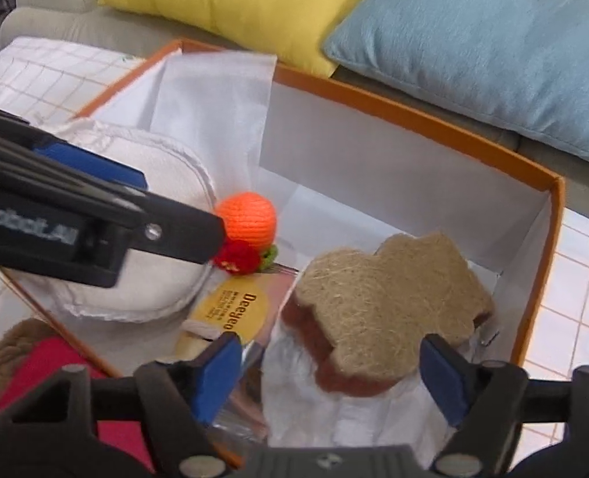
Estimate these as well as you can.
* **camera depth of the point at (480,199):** 261 mm.
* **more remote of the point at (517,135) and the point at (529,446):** The point at (517,135).
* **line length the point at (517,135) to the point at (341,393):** 328 mm.
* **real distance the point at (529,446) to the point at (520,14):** 392 mm.
